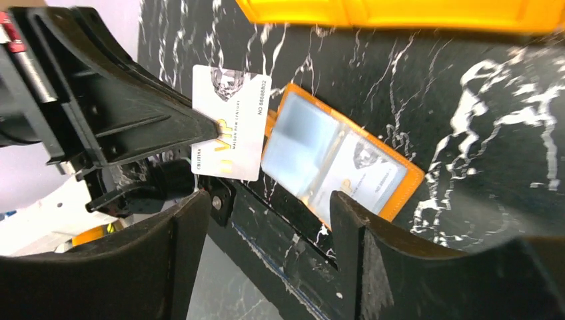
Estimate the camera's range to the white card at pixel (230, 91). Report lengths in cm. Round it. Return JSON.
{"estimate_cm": 20}

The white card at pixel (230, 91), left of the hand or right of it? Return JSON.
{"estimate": "left"}

